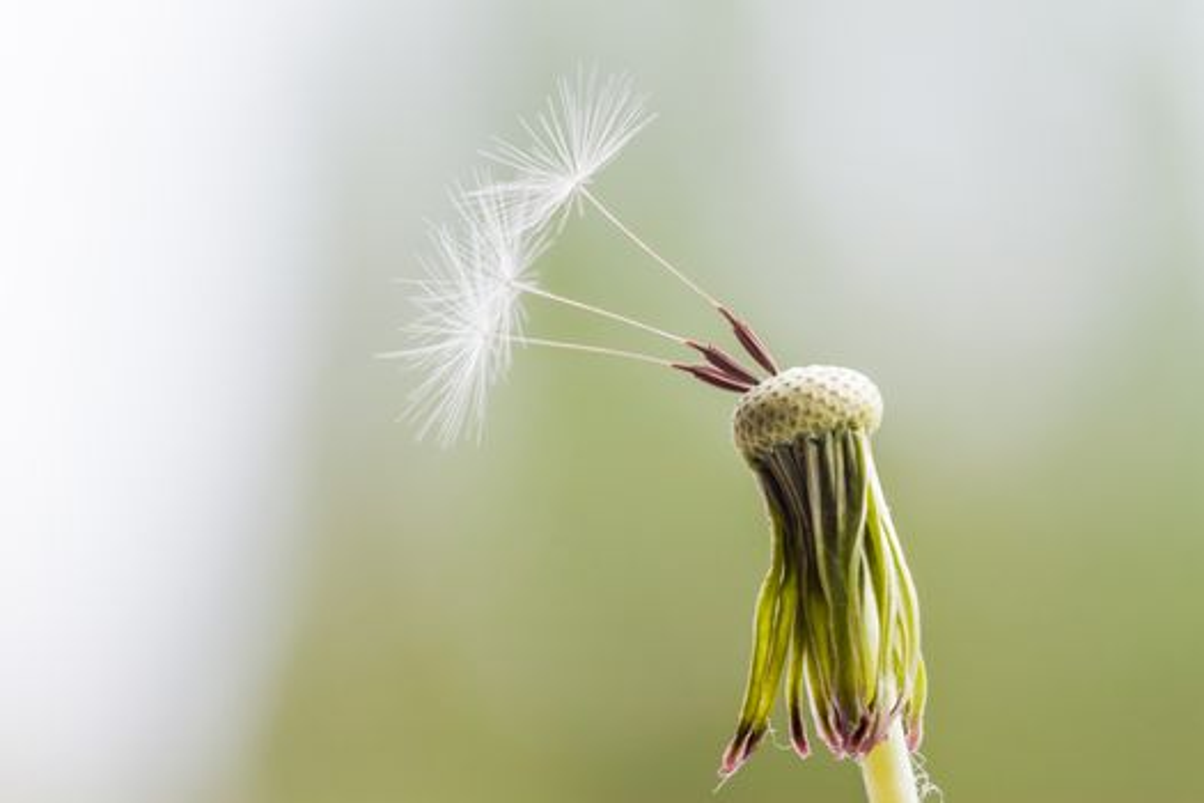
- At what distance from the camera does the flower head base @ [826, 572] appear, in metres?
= 0.093
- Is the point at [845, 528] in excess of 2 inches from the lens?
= Yes
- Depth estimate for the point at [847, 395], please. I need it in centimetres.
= 9.2
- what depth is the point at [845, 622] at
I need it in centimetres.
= 9.2
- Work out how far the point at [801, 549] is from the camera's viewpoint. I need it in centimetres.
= 9.4
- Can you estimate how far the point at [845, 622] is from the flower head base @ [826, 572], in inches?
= 0.1
